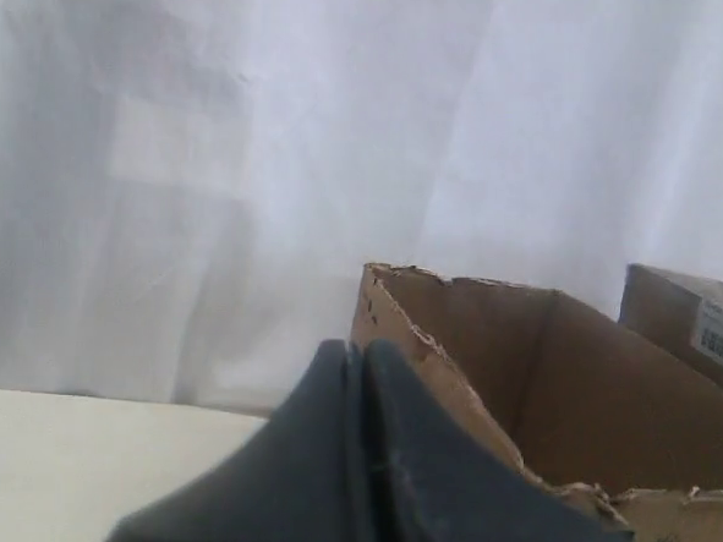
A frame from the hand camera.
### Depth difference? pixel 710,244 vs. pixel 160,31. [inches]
About 7 inches.

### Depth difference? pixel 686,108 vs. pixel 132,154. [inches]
About 4 inches.

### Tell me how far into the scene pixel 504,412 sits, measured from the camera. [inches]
25 inches.

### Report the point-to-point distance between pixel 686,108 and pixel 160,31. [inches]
My estimate is 21 inches.

